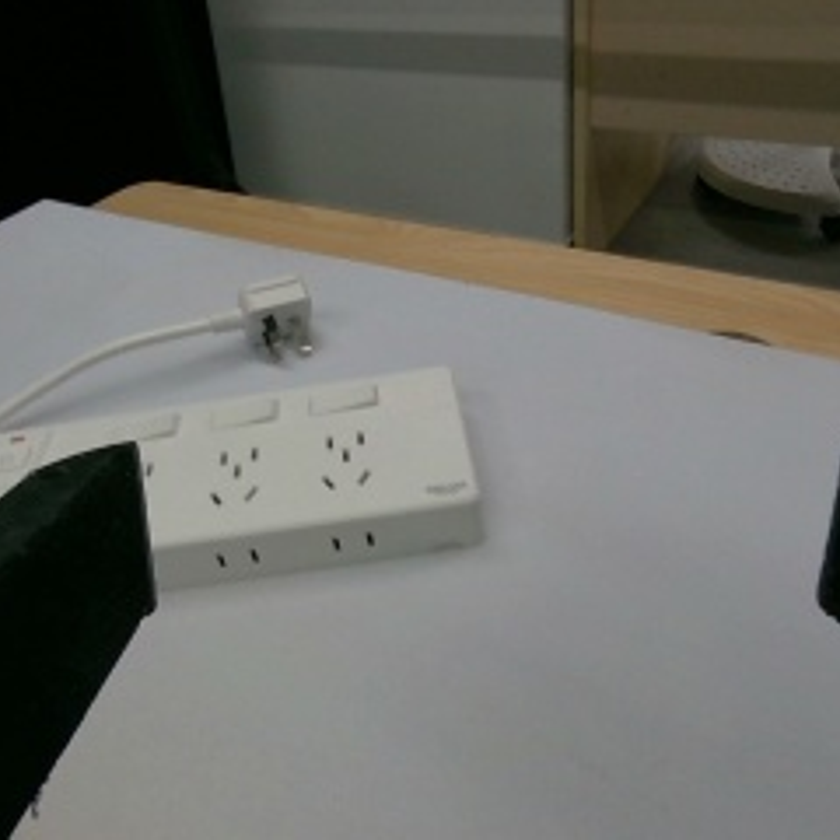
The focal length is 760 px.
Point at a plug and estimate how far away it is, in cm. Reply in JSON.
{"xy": [274, 302], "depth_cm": 39.1}
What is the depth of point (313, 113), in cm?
166.6
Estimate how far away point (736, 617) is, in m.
0.253
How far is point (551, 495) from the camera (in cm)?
30.6
